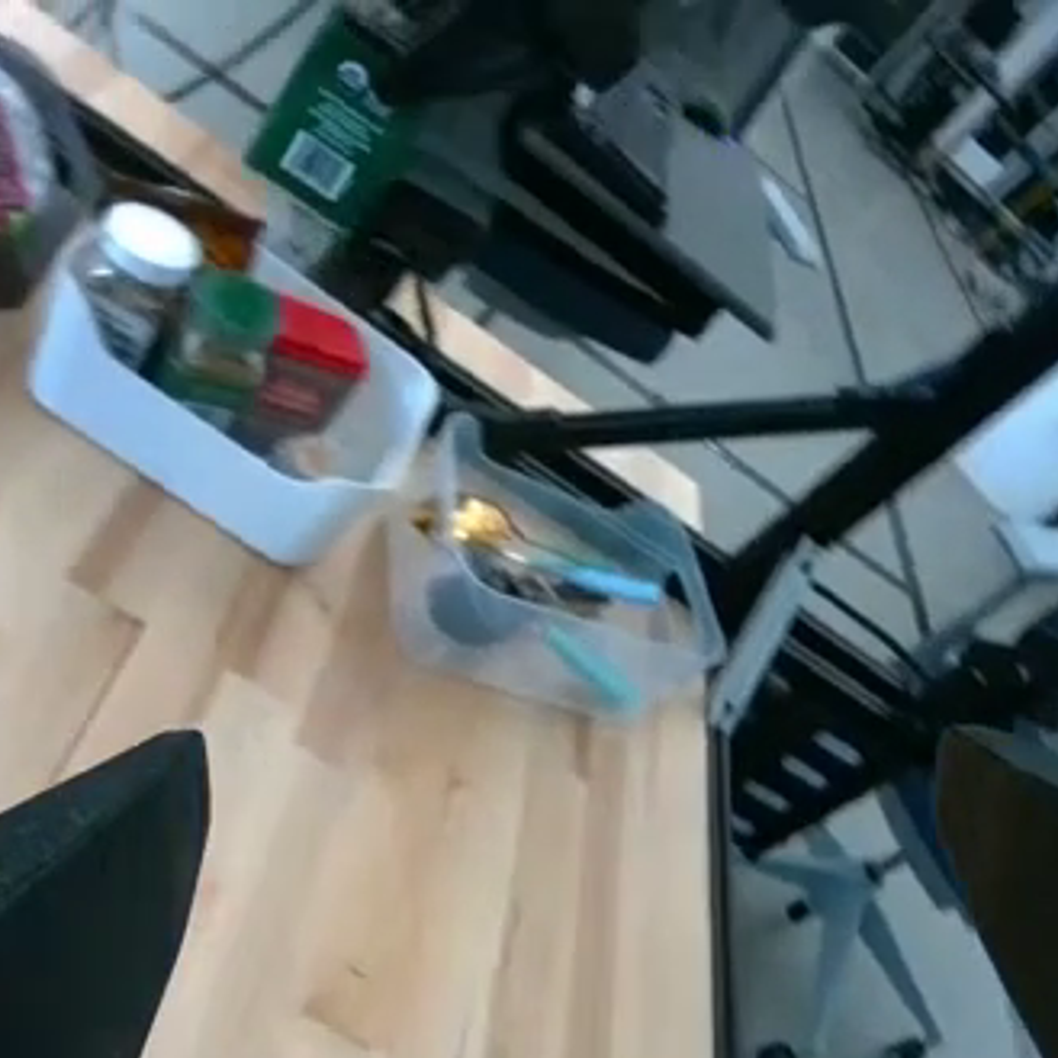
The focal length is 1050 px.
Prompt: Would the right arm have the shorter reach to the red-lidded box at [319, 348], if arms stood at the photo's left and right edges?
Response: no

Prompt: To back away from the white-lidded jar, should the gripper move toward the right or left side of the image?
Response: right

